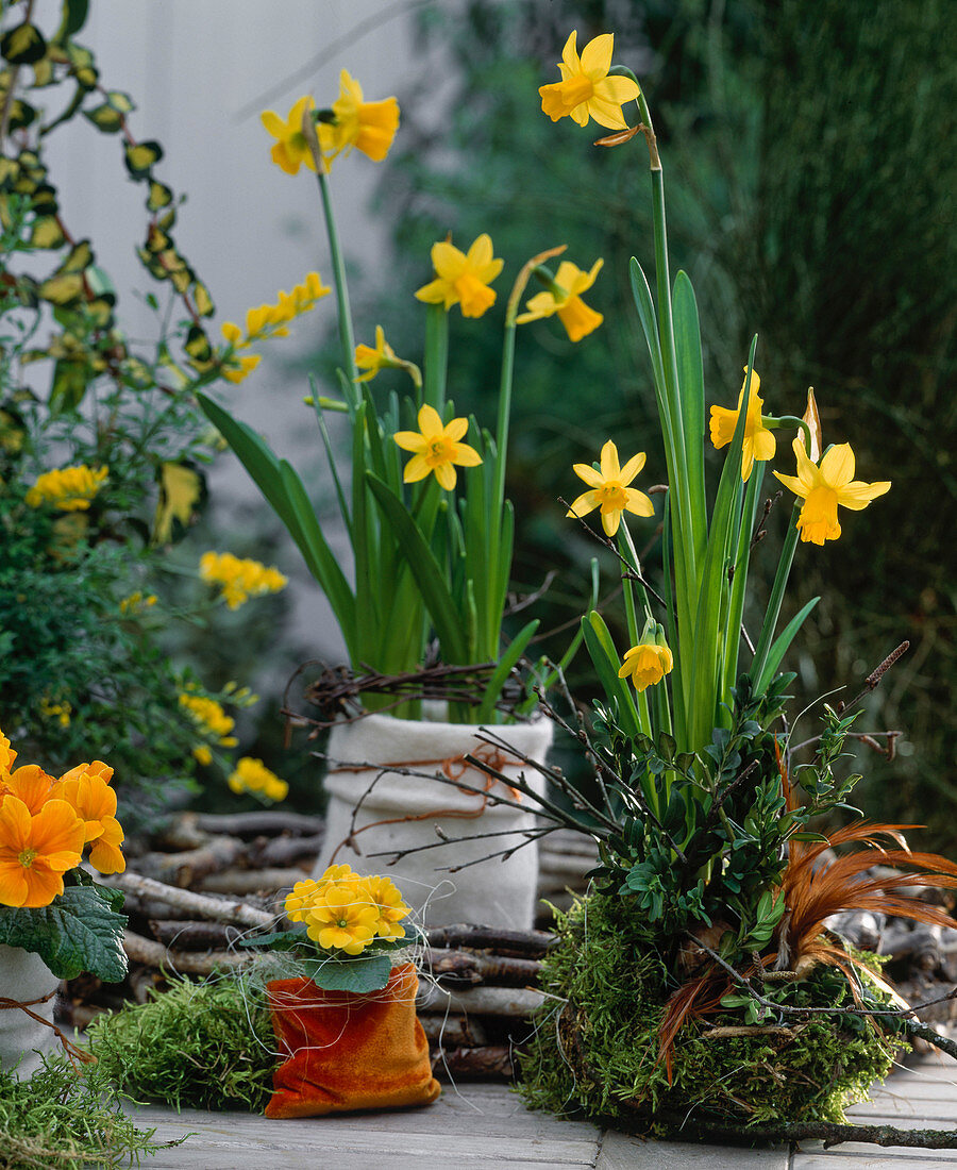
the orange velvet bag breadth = 8 cm
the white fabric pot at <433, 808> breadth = 13 cm
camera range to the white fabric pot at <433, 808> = 97 cm
